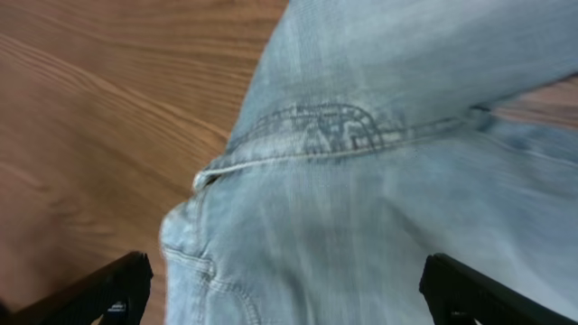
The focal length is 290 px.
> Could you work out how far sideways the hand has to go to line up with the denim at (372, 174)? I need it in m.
0.054 metres to the right
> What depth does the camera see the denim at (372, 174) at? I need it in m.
roughly 0.185 metres
